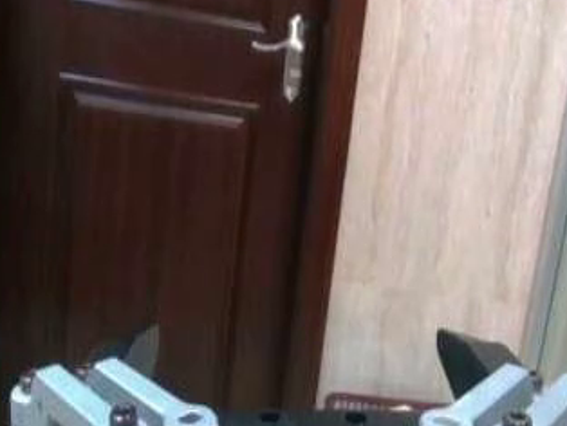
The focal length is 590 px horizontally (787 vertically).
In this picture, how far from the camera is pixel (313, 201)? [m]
Roughly 1.26 metres
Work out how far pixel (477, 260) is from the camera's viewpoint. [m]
Roughly 1.37 metres
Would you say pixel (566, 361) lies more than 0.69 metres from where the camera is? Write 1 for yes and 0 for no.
1
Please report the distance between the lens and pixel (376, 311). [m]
Roughly 1.35 metres
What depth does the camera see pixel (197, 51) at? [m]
Roughly 1.27 metres
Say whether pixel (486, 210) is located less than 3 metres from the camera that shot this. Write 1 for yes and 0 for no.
1
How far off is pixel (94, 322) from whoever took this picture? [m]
Roughly 1.36 metres
